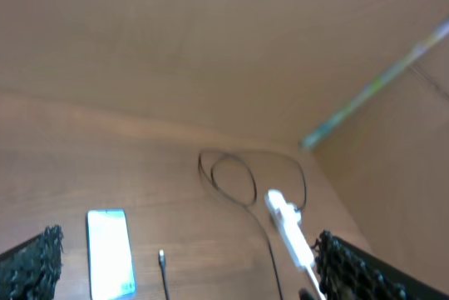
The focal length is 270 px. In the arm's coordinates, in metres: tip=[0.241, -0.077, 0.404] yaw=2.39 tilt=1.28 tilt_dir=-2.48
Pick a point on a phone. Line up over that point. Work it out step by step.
Phone: at (110, 252)
Going straight down, the gripper lands: below the picture
Error right in the picture ≈ 0.057 m
Error up in the picture ≈ 0.168 m
Picture right, in the arm's axes = (cos(yaw), sin(yaw)) = (cos(2.39), sin(2.39)) = (-0.731, 0.683)
Picture up, in the arm's axes = (-sin(yaw), cos(yaw)) = (-0.683, -0.731)
Move = error right × picture right + error up × picture up = 0.057 × (-0.731, 0.683) + 0.168 × (-0.683, -0.731) = (-0.156, -0.084) m
New position = tip + move = (0.241, -0.077) + (-0.156, -0.084) = (0.085, -0.161) m
Distance to move = √((-0.156)² + (-0.084)²) = 0.177 m
Lined up to begin with (within 0.02 m)? 0.177 ≥ 0.02, so no
